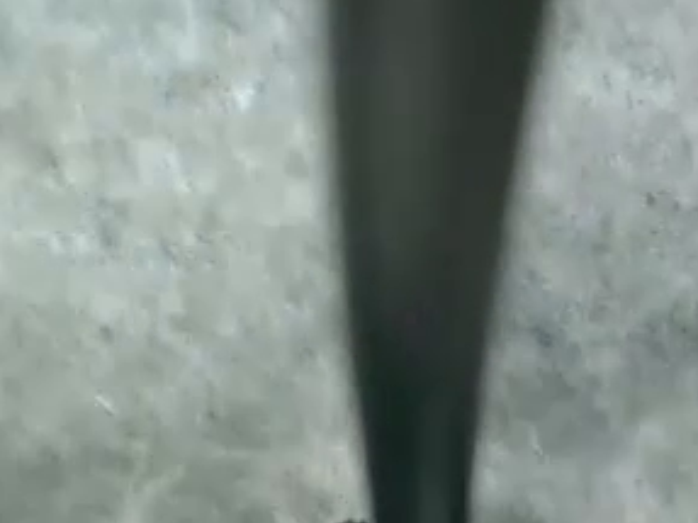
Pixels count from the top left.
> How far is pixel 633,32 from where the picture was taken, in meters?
approximately 0.196 metres
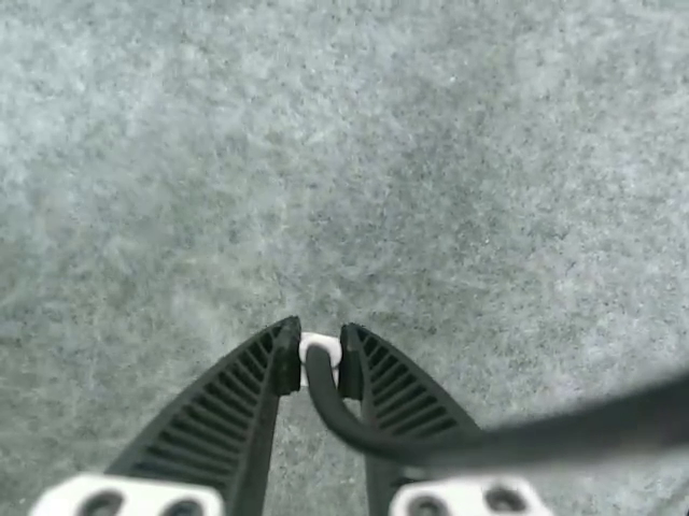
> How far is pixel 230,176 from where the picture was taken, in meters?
approximately 0.167 metres
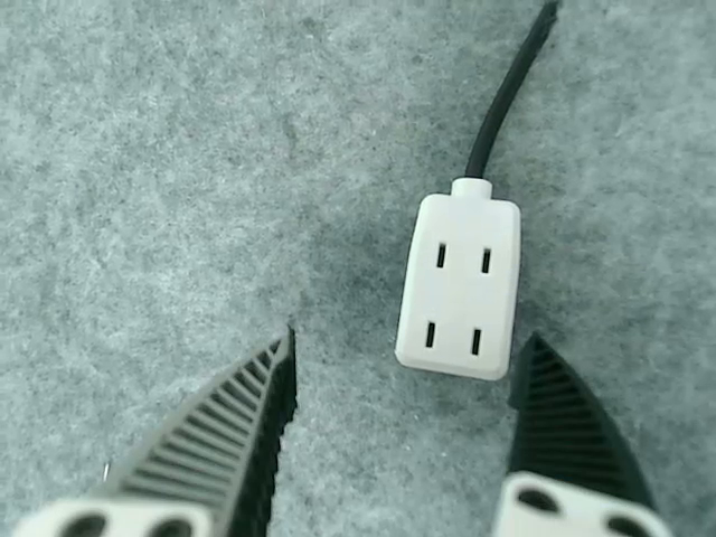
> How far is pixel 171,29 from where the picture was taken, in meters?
approximately 0.182 metres
